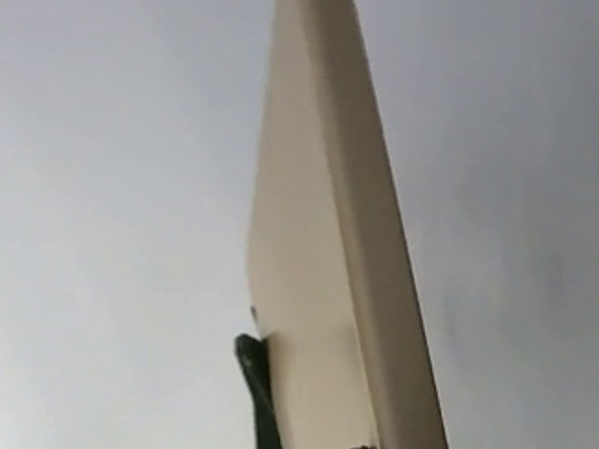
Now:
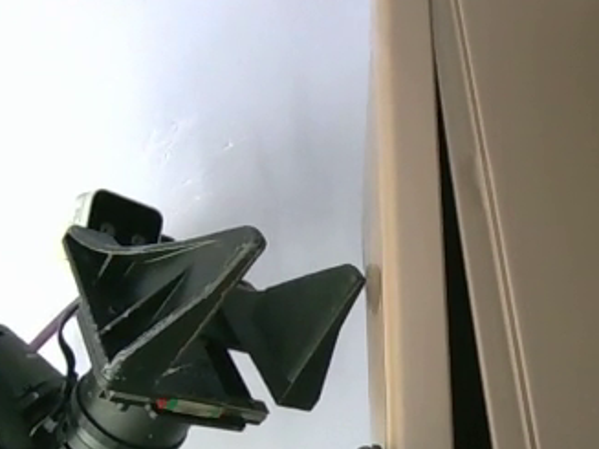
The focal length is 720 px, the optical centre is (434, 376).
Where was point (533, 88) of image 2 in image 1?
out of view
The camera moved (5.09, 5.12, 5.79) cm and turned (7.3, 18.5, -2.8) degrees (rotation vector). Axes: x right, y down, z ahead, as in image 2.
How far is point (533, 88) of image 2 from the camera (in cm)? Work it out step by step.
Match in image 1: out of view, so can't triangulate
Estimated depth ≈ 16.5 cm
